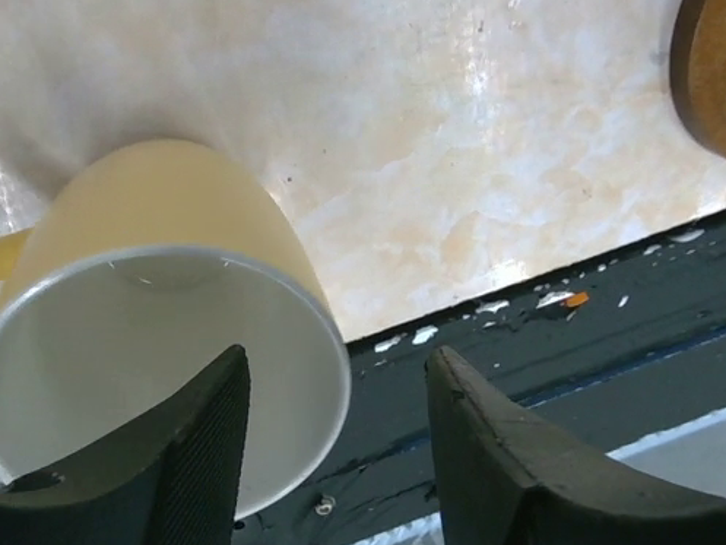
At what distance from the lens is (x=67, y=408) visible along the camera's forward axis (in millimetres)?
158

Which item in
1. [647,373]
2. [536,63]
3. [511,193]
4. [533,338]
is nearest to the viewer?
[536,63]

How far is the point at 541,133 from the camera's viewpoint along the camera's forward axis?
242 mm

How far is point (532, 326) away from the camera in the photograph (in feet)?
0.939

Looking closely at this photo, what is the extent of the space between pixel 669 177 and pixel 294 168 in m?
0.158

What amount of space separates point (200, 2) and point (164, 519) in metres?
0.164

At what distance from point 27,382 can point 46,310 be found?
2.4 cm

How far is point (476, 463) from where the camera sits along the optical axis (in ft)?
0.319

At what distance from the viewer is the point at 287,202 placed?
0.753 feet

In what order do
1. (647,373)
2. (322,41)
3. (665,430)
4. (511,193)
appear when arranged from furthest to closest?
(665,430)
(647,373)
(511,193)
(322,41)

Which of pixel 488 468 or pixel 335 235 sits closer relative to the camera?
pixel 488 468

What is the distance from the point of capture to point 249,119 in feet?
0.694

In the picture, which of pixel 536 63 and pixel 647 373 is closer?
pixel 536 63

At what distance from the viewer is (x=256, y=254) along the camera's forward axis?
125mm

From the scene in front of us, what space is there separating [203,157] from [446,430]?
11.6cm

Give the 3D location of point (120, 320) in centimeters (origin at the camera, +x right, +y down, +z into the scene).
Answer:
(-7.9, 1.6, 20.2)

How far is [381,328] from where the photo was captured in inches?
10.54

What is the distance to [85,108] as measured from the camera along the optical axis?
197mm

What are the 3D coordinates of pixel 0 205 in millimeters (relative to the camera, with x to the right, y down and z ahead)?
(-121, -22, 204)

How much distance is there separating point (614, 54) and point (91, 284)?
20.0 cm

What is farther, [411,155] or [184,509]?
[411,155]

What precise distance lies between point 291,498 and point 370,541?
0.190 ft

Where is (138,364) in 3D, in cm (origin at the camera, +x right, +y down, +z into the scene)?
(-7.0, 2.9, 19.3)
